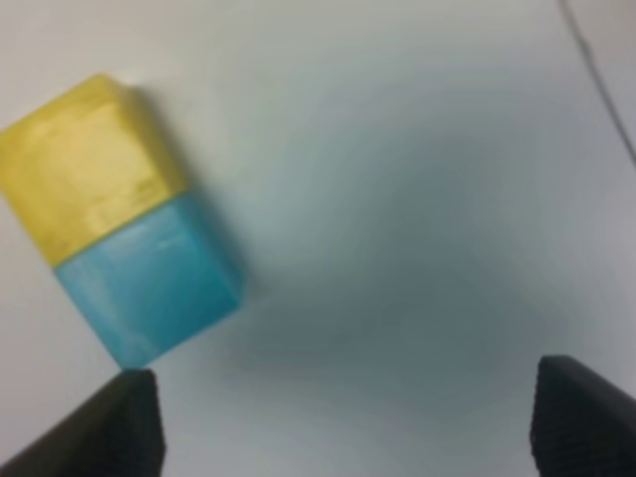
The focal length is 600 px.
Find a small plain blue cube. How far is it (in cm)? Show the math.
Pixel: (153, 283)
Endpoints: (89, 322), (218, 244)
Span in the image = sqrt((218 - 89)^2 + (322 - 244)^2) = 151 px
Real span: about 4.5 cm
Depth = focal length * real span / span in the image = 600 * 4.5 / 151 = 17.9 cm
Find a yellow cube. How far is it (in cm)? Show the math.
Pixel: (86, 164)
Endpoints: (13, 208), (151, 126)
Span in the image = sqrt((151 - 13)^2 + (208 - 126)^2) = 161 px
Real span: about 4.6 cm
Depth = focal length * real span / span in the image = 600 * 4.6 / 161 = 17.1 cm
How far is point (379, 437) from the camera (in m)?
0.233
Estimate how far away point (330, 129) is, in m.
0.215
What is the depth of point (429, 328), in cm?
23.0
